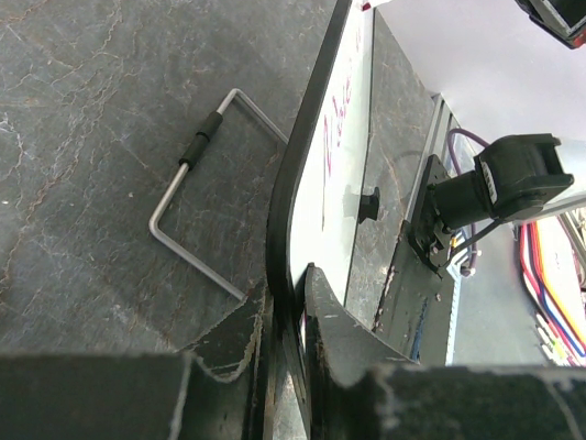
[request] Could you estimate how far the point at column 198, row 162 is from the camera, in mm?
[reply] 289 millimetres
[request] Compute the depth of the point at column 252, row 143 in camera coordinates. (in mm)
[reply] 337 millimetres
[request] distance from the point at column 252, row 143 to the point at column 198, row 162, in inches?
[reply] 2.4 inches
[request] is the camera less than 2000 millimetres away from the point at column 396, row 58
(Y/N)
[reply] Y
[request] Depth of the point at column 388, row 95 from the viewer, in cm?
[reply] 58.8 centimetres
